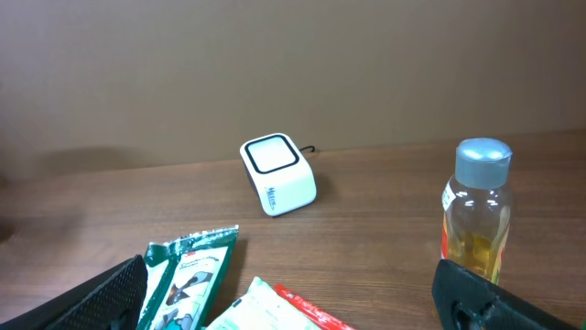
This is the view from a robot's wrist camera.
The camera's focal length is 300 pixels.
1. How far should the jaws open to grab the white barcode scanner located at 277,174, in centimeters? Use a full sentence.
The physical width of the white barcode scanner located at 277,174 comes out to 9.2 cm.
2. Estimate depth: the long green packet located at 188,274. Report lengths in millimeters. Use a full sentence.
The camera is separated from the long green packet located at 188,274 by 331 mm.
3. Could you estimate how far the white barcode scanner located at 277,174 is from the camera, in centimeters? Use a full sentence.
Measured from the camera, the white barcode scanner located at 277,174 is 44.2 cm away.
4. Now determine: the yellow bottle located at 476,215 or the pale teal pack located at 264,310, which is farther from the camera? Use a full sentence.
As for the yellow bottle located at 476,215 and the pale teal pack located at 264,310, the farther away is the pale teal pack.
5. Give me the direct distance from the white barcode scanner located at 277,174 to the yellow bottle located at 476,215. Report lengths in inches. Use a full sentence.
The real-world distance between the white barcode scanner located at 277,174 and the yellow bottle located at 476,215 is approximately 11.1 in.
